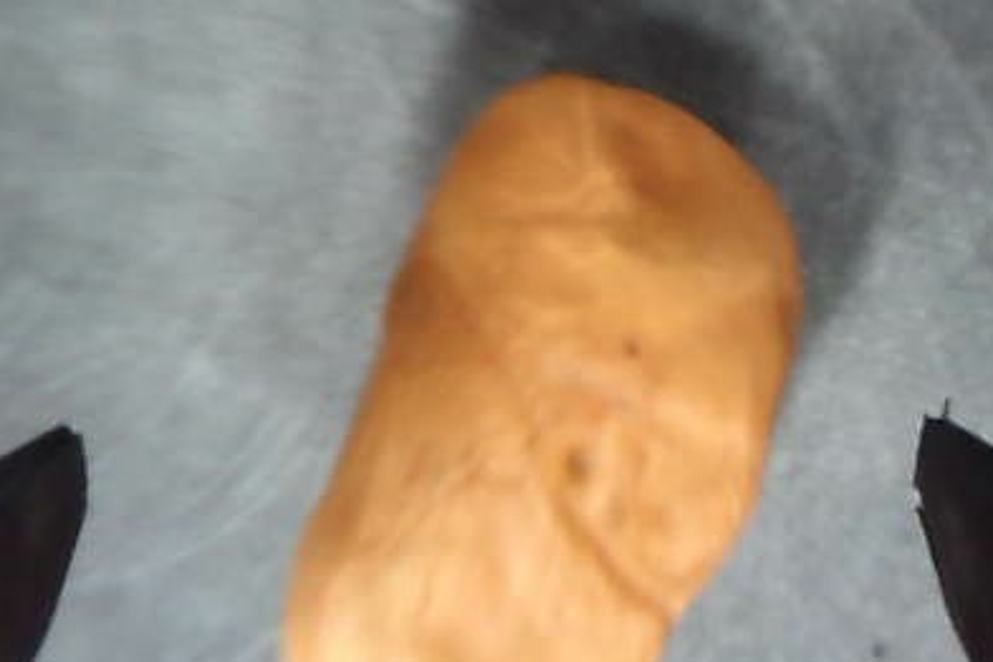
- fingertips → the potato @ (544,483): 0.8 cm
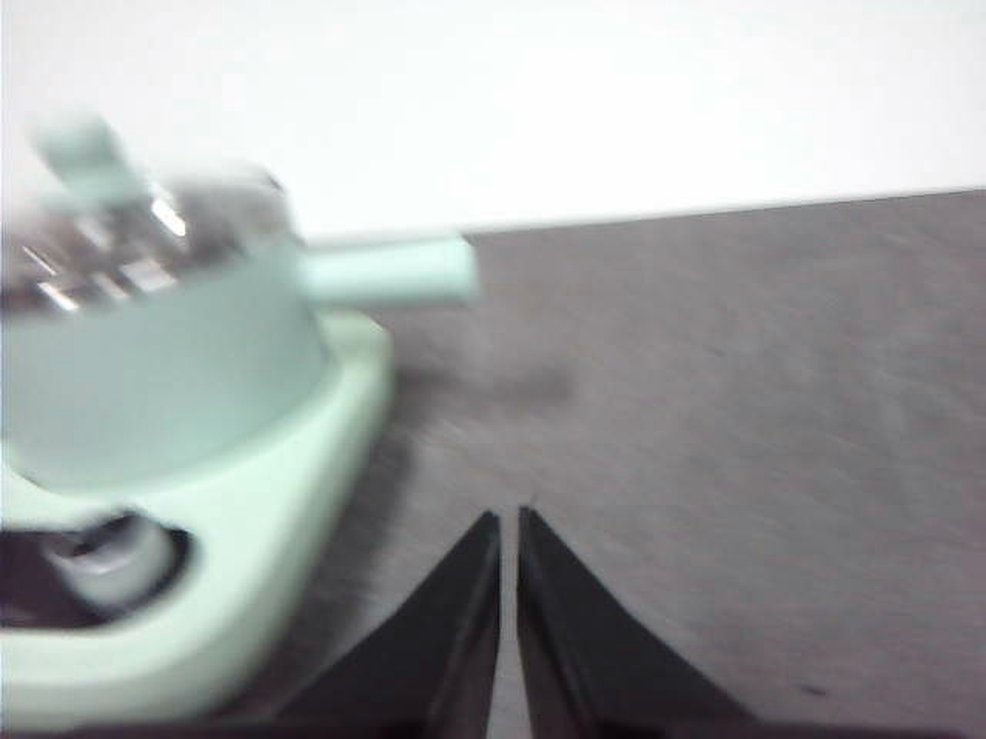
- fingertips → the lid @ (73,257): 25.4 cm
